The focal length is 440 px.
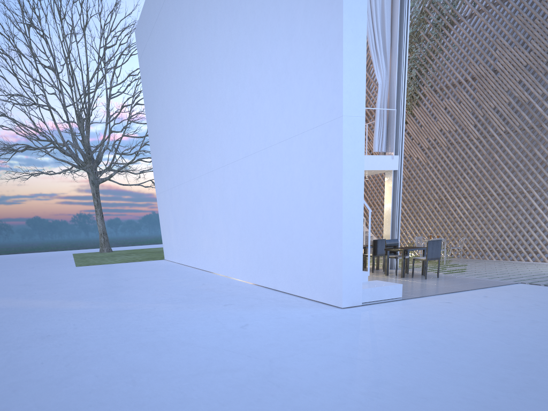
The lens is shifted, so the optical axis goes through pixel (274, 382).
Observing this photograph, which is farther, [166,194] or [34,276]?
[166,194]

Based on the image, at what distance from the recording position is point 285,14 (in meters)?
3.59

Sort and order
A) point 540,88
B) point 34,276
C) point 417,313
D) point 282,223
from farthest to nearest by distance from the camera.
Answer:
point 34,276, point 540,88, point 282,223, point 417,313

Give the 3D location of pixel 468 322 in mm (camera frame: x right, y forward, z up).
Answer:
(1312, 2969, 405)

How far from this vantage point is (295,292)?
4351 mm

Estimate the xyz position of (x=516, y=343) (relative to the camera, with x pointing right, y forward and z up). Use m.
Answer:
(1.35, 2.45, 0.22)

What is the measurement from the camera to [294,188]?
3984 millimetres

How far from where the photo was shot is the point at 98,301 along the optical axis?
4.69 m

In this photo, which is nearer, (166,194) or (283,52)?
(283,52)

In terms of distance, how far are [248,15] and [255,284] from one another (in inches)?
101

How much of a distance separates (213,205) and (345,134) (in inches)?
132

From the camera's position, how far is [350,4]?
9.66ft

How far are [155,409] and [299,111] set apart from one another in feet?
10.1

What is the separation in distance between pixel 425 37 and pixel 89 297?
6373mm

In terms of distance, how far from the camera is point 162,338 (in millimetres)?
2985

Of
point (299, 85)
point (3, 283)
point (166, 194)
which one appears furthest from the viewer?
point (166, 194)

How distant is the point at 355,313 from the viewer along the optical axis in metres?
3.44

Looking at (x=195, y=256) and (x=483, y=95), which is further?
(x=195, y=256)

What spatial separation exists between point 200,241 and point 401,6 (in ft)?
12.9

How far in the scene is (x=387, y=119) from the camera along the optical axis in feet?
17.9

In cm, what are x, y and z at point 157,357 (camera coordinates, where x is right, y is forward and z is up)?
(-68, 255, 14)

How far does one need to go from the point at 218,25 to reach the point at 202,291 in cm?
292

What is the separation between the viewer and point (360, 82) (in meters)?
3.13
